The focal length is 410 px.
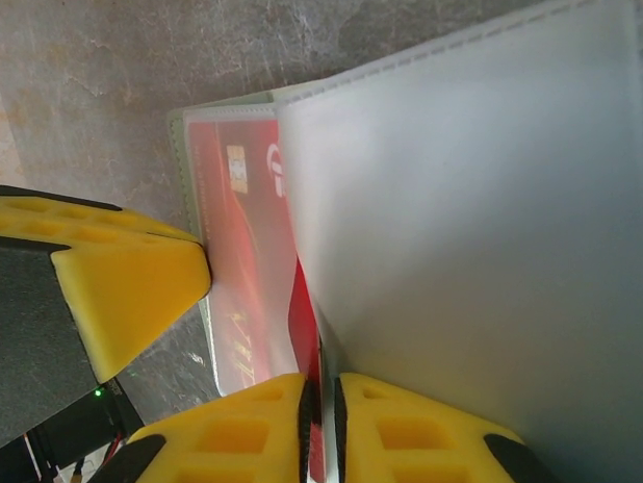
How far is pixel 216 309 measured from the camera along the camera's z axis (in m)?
0.140

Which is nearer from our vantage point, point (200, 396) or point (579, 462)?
point (579, 462)

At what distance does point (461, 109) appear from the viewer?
6.0cm

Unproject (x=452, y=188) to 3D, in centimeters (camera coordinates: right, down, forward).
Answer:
(2.1, -0.8, 6.4)

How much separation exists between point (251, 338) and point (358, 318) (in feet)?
0.168

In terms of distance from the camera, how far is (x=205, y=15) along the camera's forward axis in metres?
0.104

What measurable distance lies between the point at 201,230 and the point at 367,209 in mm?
79

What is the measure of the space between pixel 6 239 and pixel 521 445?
110mm

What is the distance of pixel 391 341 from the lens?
8.0cm

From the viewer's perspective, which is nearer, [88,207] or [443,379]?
[443,379]

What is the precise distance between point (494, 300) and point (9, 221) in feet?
0.379

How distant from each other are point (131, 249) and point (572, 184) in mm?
97

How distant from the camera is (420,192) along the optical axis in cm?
6.8

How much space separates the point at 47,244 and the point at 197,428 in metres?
0.061

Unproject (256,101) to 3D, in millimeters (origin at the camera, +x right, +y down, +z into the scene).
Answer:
(-16, -34, 98)

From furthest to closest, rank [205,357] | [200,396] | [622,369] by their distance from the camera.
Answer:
[200,396]
[205,357]
[622,369]

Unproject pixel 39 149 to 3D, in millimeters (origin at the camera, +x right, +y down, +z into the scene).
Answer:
(-251, -82, 357)

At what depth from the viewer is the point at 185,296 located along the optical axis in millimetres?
120

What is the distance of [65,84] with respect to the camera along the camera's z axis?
229 mm

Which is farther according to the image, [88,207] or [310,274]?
[88,207]

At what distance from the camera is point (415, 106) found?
65 millimetres

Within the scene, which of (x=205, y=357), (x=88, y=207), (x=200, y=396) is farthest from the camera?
(x=200, y=396)

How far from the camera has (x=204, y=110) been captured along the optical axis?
11.7cm
